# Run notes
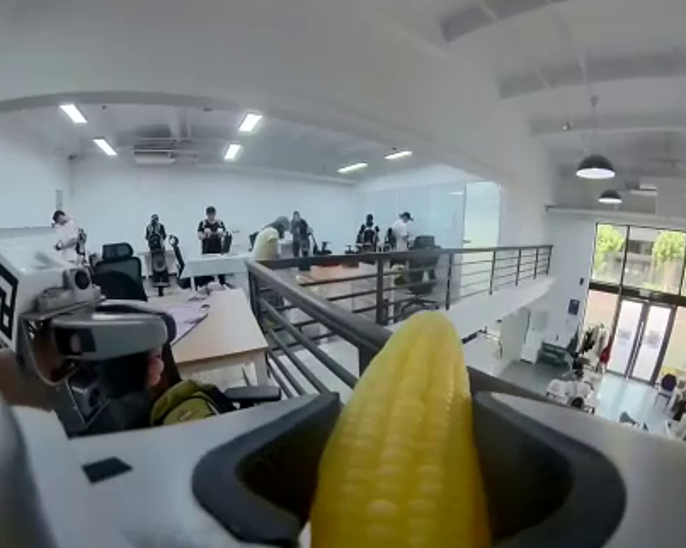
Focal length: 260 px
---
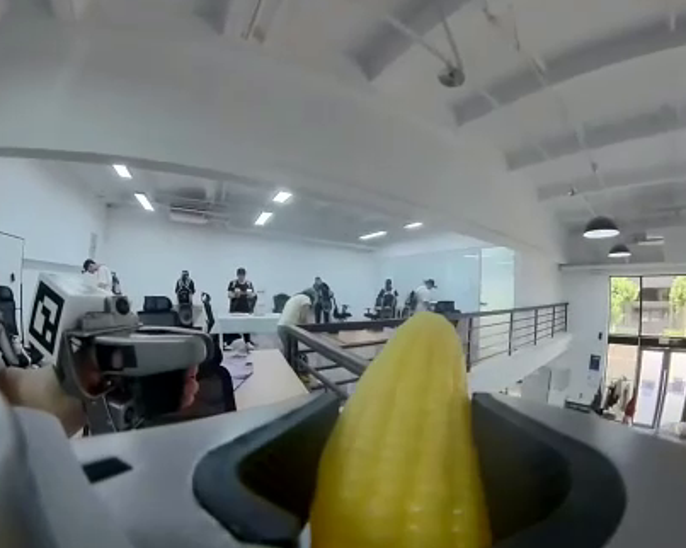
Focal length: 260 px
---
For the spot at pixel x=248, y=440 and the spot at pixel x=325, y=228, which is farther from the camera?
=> spot at pixel x=325, y=228
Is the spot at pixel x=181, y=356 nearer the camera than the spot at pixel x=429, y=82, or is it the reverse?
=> spot at pixel x=181, y=356
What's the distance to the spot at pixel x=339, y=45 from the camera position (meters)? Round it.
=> 2.1
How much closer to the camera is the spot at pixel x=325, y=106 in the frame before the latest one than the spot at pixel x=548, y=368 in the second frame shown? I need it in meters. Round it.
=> 3.5
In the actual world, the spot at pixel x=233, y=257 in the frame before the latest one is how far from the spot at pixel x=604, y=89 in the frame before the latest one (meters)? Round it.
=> 6.1
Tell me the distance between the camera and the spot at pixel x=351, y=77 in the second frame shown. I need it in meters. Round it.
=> 2.3
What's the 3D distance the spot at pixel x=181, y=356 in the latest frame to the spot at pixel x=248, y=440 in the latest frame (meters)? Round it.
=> 0.2
